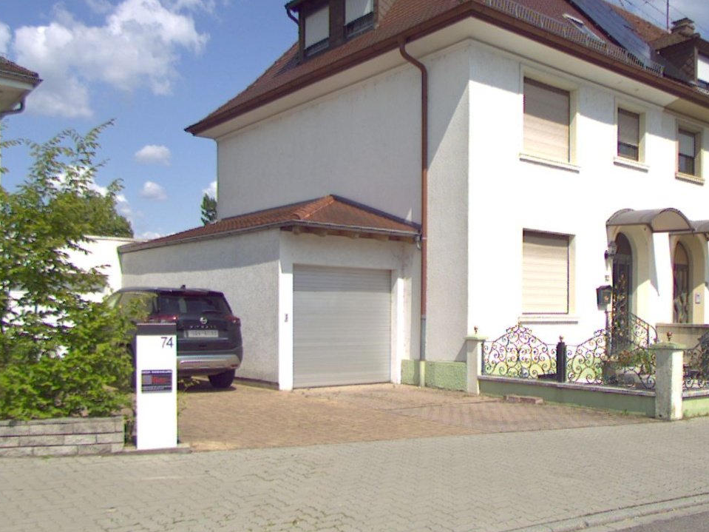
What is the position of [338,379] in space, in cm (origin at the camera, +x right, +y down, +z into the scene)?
(-28, 201, 1339)

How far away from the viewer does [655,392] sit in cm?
989

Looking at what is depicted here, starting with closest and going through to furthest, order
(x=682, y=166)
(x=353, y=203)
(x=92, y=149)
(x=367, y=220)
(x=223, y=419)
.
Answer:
(x=92, y=149)
(x=223, y=419)
(x=367, y=220)
(x=353, y=203)
(x=682, y=166)

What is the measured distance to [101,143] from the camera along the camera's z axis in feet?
23.2

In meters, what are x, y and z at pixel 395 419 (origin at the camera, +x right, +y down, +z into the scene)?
(0.53, 1.92, 9.40)

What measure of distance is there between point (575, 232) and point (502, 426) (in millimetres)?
7062

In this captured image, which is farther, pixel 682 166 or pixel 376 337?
pixel 682 166

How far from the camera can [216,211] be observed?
66.7ft

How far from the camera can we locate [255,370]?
13.0m

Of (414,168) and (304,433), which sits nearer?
(304,433)

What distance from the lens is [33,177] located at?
7110 millimetres

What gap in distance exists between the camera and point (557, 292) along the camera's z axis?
14.6m

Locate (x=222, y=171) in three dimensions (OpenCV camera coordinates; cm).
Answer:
(-358, -244, 2026)

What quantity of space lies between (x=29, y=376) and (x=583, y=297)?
1117 cm

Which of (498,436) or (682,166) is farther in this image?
(682,166)

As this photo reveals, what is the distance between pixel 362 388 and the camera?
12903mm

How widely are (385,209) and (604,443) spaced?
25.0ft

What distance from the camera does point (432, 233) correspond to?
13.6 metres

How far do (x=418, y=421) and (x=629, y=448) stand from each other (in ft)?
8.63

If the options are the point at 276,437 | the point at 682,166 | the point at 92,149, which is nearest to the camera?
the point at 92,149

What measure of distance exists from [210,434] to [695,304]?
559 inches

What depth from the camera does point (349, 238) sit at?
13.4 metres

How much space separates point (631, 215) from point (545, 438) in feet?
27.9
